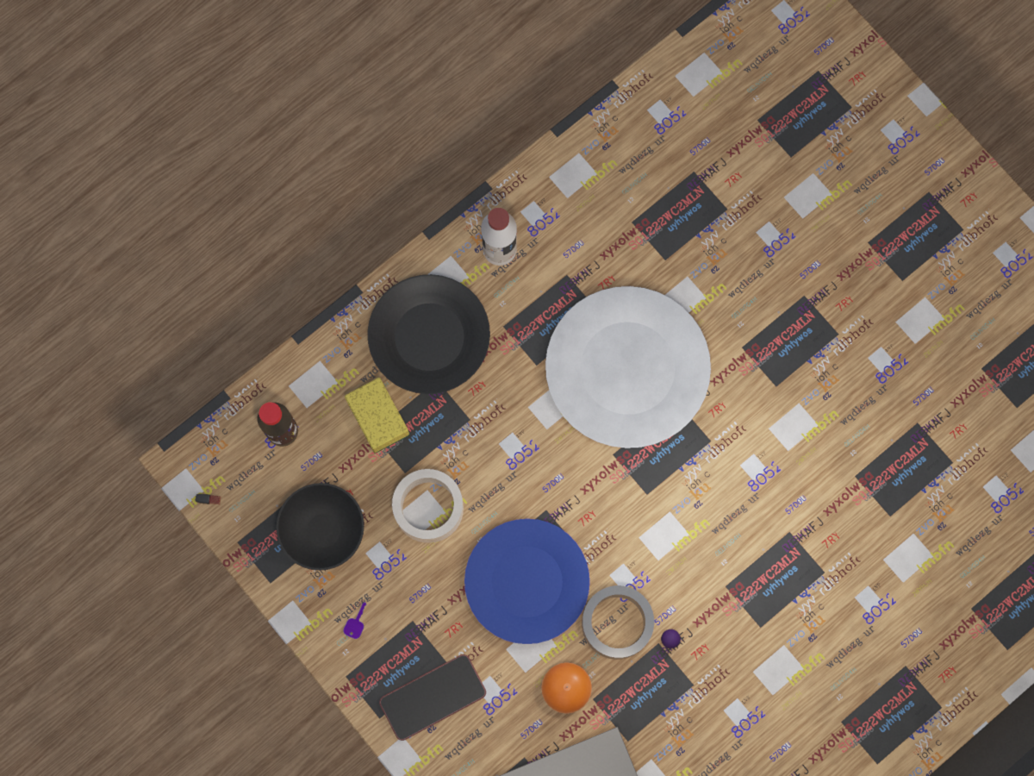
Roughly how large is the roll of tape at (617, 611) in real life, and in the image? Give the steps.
True size ≈ 10.2 cm
Opposite edges: (617, 585), (617, 659)
Size in pixels = 659 - 585 = 74 px
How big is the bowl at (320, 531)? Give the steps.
True size ≈ 12.4 cm
Opposite edges: (320, 483), (320, 570)
Size in pixels = 570 - 483 = 87 px
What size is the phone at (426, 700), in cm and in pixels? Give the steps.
True size ≈ 14.2 cm
Opposite edges: (388, 721), (477, 673)
Size in pixels = √((477 - 388)² + (721 - 673)²) = 101 px
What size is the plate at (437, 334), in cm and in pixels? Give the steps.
True size ≈ 17.9 cm
Opposite edges: (367, 334), (489, 334)
Size in pixels = 489 - 367 = 122 px
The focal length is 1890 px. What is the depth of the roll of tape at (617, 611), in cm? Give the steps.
Distance from the camera = focal length · true size / size in pixels = 1890 · 10.2 / 74 = 260.5 cm
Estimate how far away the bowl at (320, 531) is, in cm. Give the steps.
Distance from the camera = focal length · true size / size in pixels = 1890 · 12.4 / 87 = 269.4 cm
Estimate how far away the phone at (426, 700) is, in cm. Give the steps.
Distance from the camera = focal length · true size / size in pixels = 1890 · 14.2 / 101 = 265.7 cm
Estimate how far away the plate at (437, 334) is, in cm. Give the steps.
Distance from the camera = focal length · true size / size in pixels = 1890 · 17.9 / 122 = 277.3 cm
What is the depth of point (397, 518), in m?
2.686
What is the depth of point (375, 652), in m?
2.696
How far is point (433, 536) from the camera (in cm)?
268.1
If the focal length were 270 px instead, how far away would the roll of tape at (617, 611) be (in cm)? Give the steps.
Distance from the camera = focal length · true size / size in pixels = 270 · 10.2 / 74 = 37.2 cm
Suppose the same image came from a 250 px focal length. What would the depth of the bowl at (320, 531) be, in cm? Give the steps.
Distance from the camera = focal length · true size / size in pixels = 250 · 12.4 / 87 = 35.6 cm
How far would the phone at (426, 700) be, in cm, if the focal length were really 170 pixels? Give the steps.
Distance from the camera = focal length · true size / size in pixels = 170 · 14.2 / 101 = 23.9 cm
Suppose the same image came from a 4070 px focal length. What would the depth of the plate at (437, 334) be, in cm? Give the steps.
Distance from the camera = focal length · true size / size in pixels = 4070 · 17.9 / 122 = 597.2 cm
